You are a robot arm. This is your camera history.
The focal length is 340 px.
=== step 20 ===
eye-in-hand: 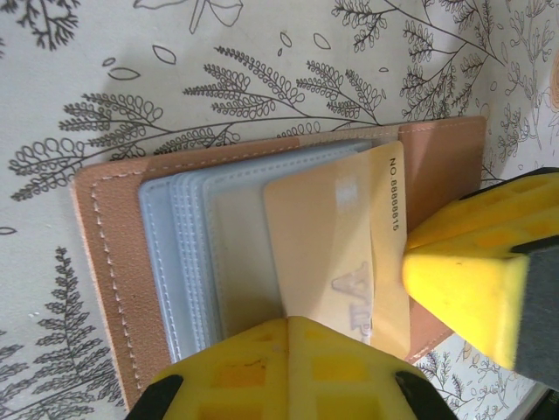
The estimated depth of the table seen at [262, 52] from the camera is 9.1 cm.
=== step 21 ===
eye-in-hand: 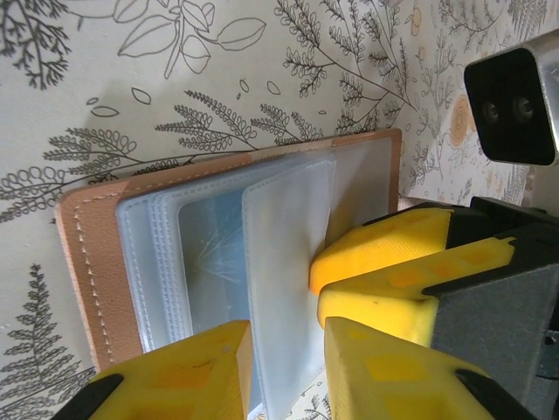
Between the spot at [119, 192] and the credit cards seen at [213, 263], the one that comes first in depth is the spot at [119, 192].
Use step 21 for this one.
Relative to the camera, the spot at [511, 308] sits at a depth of 9.3 cm.
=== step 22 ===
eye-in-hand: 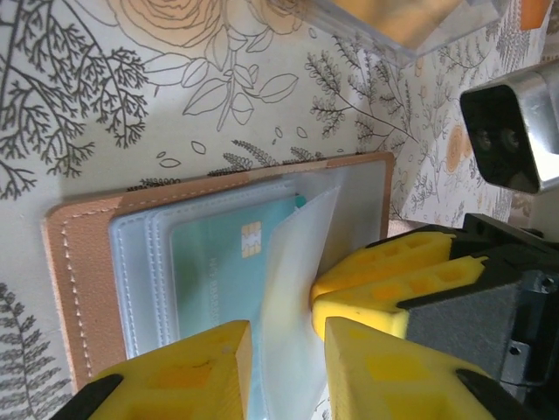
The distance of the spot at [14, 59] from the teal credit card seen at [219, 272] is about 7.3 cm.
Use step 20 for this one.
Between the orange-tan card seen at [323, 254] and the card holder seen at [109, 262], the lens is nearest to the card holder.
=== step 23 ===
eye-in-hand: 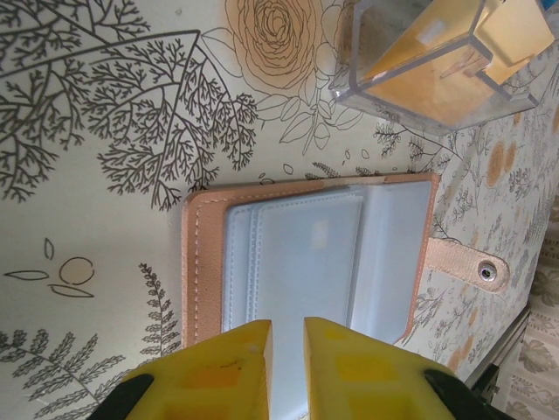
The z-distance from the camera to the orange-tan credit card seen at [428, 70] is 12.4 cm.
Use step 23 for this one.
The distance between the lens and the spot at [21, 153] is 6.9 cm.
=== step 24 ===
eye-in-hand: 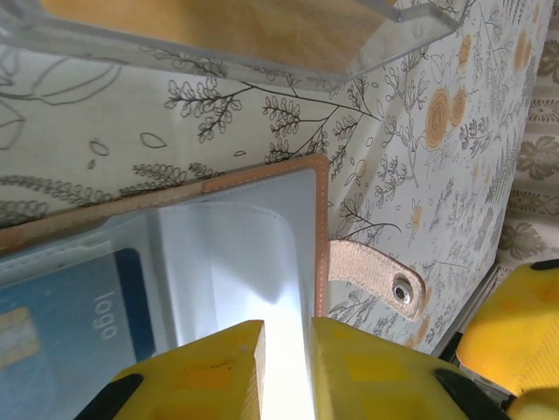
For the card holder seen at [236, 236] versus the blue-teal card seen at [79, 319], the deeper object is the card holder.
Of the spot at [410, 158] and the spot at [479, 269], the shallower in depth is the spot at [410, 158].
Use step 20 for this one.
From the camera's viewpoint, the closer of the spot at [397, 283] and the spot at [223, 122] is the spot at [223, 122].
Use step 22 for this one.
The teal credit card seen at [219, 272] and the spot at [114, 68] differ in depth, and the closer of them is the spot at [114, 68].
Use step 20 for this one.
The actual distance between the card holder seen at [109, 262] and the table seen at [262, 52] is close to 6.5 cm.
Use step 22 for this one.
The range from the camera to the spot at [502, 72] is 34.9 cm.
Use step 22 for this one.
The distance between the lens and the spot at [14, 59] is 6.6 cm.
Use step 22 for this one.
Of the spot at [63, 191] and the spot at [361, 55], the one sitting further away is the spot at [361, 55].
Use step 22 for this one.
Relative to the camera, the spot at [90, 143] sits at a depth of 7.9 cm.
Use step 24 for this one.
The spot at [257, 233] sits 11.4 cm from the camera.
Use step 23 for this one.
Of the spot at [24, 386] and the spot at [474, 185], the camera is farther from the spot at [474, 185].
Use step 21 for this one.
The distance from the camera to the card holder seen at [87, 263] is 8.2 cm.
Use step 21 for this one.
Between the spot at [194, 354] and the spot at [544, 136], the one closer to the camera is the spot at [194, 354].
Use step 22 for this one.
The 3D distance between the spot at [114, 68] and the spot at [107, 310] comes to 6.1 cm.
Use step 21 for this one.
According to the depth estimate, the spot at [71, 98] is 7.7 cm from the camera.
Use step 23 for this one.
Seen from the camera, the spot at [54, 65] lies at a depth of 7.0 cm.
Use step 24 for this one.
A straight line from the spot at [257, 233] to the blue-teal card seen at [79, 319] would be 5.7 cm long.
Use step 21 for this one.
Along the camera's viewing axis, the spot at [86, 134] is 8.1 cm out.
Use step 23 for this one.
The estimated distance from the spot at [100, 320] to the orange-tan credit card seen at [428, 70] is 13.4 cm.
